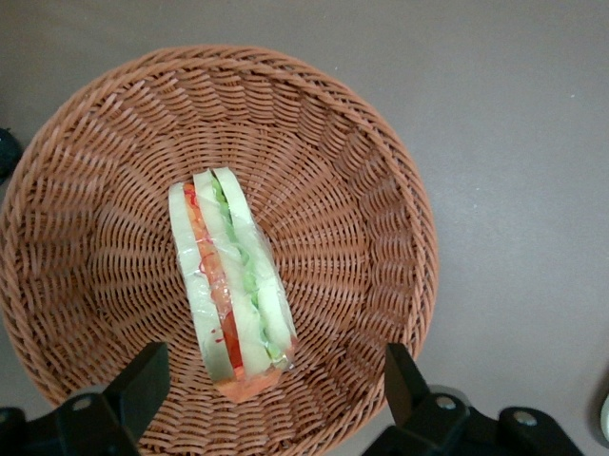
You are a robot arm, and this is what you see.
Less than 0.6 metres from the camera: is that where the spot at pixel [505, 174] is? Yes
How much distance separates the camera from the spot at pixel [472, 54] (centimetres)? Roughly 29.9 centimetres from the viewpoint.
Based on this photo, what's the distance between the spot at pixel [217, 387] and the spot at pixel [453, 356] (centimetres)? ~21.7 centimetres
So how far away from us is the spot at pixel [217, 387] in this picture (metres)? It's roughly 0.181 metres from the lens.
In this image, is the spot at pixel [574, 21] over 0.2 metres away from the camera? Yes
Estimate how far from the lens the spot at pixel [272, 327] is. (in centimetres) Roughly 19.5 centimetres from the viewpoint.
